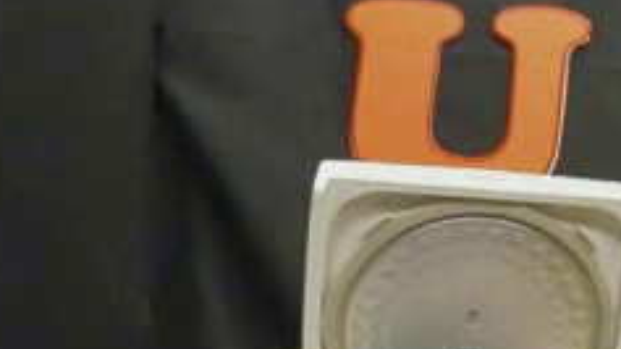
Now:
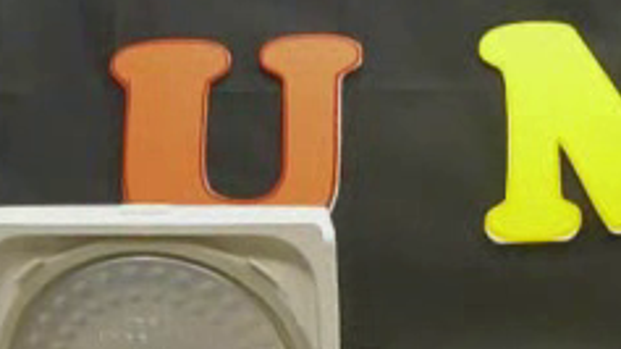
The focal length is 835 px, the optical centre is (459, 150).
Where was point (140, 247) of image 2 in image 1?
[483, 209]
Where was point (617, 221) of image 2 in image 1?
out of view
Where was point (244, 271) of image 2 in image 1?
[572, 237]
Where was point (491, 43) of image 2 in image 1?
out of view
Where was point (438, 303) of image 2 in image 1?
out of view
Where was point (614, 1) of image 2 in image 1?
out of view
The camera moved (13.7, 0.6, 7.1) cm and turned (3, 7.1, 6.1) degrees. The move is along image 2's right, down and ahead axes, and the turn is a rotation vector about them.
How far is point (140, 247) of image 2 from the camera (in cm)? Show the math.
Same point in image 1: (483, 209)
Lens distortion: too large to triangulate
Depth by eye ~ 43.9 cm
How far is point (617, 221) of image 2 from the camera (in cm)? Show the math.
Same point in image 1: out of view, so can't triangulate
Depth by eye ~ 90.4 cm
